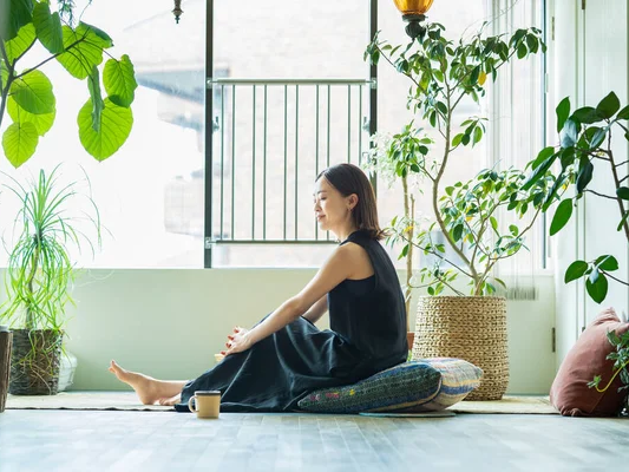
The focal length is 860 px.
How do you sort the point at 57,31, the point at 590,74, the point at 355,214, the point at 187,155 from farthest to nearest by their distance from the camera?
the point at 187,155 > the point at 590,74 > the point at 355,214 > the point at 57,31

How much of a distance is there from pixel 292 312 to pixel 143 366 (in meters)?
1.58

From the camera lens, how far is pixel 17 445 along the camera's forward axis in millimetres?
2194

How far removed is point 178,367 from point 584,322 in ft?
6.77

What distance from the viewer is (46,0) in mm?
2749

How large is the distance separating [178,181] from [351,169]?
1.67m

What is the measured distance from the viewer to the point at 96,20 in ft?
15.7

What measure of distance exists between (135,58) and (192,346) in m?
1.64

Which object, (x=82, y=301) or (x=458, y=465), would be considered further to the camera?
(x=82, y=301)

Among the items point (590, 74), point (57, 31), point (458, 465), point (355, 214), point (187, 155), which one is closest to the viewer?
point (458, 465)

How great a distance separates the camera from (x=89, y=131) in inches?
111

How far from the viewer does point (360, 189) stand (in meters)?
3.32

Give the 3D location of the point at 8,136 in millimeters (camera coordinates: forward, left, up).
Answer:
(3029, 1080, 352)

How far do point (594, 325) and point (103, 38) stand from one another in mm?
2174

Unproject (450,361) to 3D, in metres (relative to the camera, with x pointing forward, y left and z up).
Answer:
(3.25, -0.52, -0.48)

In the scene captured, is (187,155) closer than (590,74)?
No

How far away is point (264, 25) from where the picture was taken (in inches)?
188

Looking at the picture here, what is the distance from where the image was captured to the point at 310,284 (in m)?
3.19

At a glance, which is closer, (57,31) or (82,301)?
(57,31)

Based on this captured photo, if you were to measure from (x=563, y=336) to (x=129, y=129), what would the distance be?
2.59 metres

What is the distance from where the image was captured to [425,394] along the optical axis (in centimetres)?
302

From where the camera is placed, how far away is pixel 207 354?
4.52m

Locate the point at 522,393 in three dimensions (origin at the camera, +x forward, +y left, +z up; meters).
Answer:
(4.41, -1.07, -0.81)
